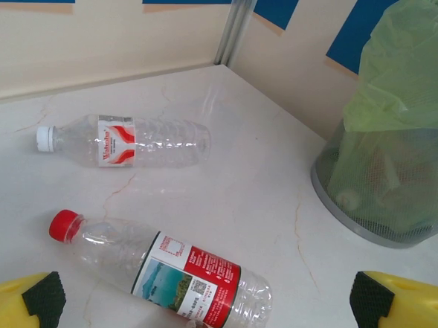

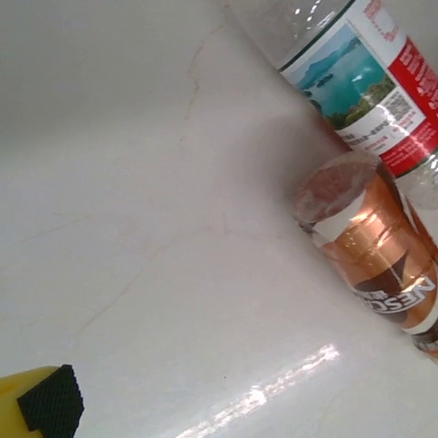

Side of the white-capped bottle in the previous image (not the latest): left.
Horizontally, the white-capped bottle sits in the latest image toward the right.
